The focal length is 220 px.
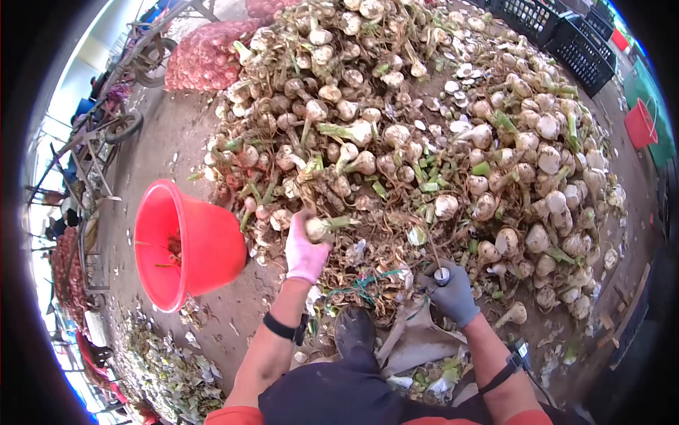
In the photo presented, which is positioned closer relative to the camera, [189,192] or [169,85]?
[189,192]

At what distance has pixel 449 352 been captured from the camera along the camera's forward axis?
1.284 feet

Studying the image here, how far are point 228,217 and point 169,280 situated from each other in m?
0.299

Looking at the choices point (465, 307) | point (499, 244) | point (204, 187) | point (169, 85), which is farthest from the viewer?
point (169, 85)

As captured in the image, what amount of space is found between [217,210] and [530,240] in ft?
2.447

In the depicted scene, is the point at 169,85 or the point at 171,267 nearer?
the point at 171,267

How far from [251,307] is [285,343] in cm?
32.3

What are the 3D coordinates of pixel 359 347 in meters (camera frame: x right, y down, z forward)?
(0.017, 0.298, 0.402)

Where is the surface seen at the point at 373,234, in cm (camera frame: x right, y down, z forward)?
(4.9, 5.8, 49.5)

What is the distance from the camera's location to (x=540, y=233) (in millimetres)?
319

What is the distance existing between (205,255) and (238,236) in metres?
0.148

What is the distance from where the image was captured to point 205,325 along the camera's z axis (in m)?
0.579

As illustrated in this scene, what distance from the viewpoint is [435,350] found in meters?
0.398

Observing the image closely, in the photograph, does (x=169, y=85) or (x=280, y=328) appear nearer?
(x=280, y=328)

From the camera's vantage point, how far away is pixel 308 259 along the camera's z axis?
0.352 meters

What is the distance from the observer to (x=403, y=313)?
42.9cm

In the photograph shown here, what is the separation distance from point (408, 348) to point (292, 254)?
345 millimetres

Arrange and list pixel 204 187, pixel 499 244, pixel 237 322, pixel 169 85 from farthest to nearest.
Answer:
pixel 169 85
pixel 204 187
pixel 237 322
pixel 499 244

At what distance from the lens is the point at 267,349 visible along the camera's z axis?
273 millimetres

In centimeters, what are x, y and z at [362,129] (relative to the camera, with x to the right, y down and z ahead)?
(2.5, -18.3, 47.5)

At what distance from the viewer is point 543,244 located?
12.45 inches

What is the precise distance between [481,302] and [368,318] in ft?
0.926

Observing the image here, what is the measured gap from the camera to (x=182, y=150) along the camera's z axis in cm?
71.6
